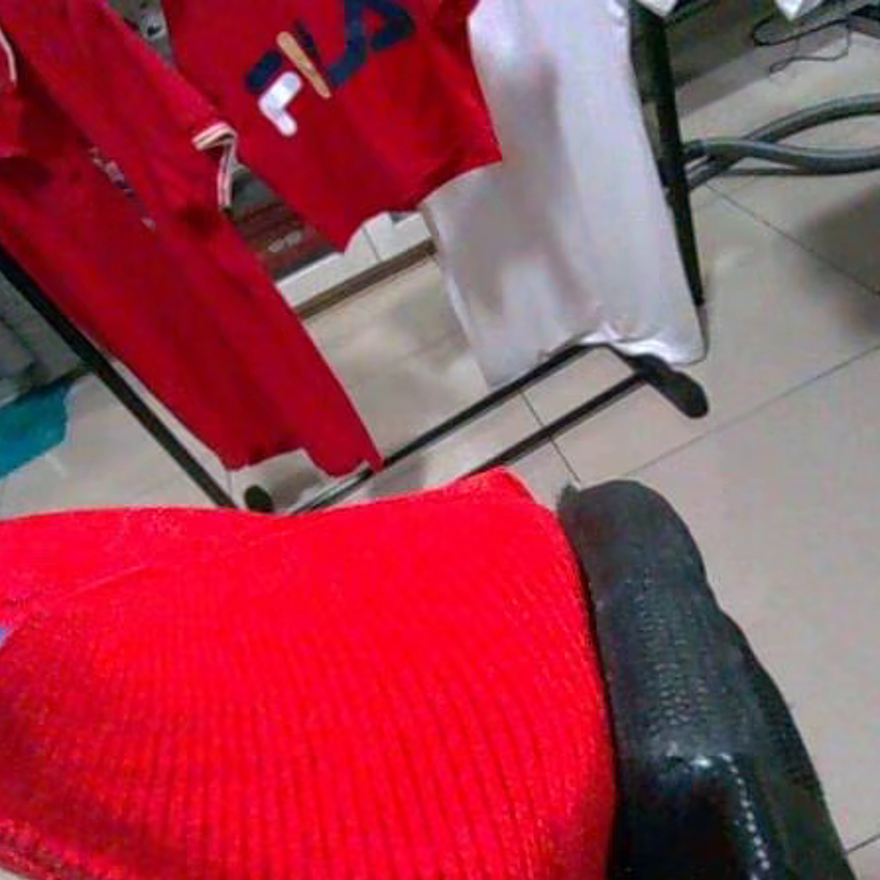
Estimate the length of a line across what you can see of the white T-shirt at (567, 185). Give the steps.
Physical size ≈ 29.4 cm
Edge pixels: (428, 218), (654, 166)
Apparent size = √((654 − 428)² + (218 − 166)²) = 232 px
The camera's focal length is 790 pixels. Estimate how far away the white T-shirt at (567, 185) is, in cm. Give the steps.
Distance from the camera = focal length × physical size ÷ apparent size = 790 × 29.4 ÷ 232 = 100.1 cm
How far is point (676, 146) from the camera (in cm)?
99.2
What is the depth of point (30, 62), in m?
0.71
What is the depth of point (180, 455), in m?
1.03
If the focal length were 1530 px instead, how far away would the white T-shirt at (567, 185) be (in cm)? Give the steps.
Distance from the camera = focal length × physical size ÷ apparent size = 1530 × 29.4 ÷ 232 = 193.9 cm
